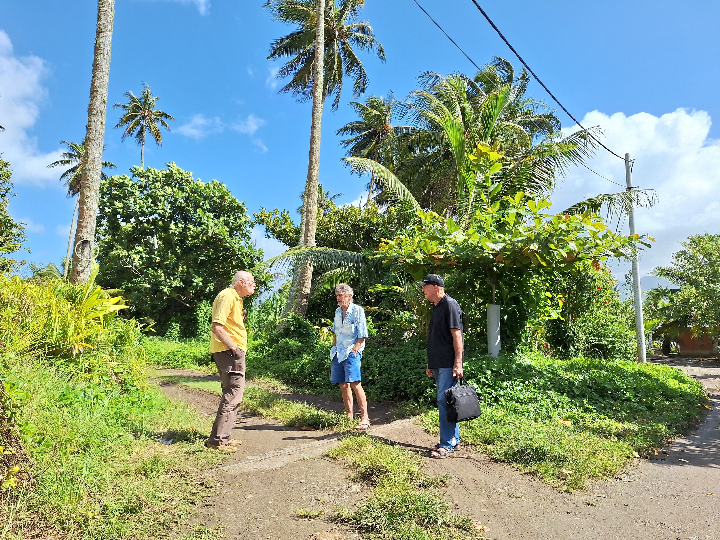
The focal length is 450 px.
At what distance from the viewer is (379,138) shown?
2923cm

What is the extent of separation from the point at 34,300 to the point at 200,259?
12.1m

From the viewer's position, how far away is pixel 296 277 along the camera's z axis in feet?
47.6

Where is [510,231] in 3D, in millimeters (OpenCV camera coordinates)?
(2283, -577, 6902)

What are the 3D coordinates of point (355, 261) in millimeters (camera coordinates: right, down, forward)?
(-120, -217, 11445)

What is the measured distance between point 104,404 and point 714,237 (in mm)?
24906

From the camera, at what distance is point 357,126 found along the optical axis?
30453 mm

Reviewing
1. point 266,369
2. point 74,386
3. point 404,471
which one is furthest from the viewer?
point 266,369

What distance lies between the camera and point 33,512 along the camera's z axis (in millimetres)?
2797

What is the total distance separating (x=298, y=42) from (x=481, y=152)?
13312 millimetres

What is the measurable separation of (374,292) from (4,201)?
52.5 ft

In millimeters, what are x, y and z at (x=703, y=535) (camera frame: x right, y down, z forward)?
(2454, 1894, 3248)

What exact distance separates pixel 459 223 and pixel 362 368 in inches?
156

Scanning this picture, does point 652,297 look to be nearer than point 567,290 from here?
No

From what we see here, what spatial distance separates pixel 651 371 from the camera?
10.9 meters

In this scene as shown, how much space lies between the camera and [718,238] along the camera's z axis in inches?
819

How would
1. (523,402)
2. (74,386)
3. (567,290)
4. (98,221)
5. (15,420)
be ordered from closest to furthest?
(15,420), (74,386), (523,402), (567,290), (98,221)

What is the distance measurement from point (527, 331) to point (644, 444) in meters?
3.53

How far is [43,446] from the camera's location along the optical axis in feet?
11.3

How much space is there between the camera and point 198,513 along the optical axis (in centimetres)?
321

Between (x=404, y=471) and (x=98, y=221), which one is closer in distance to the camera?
(x=404, y=471)

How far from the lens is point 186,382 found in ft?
30.0

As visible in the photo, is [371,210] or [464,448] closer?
[464,448]
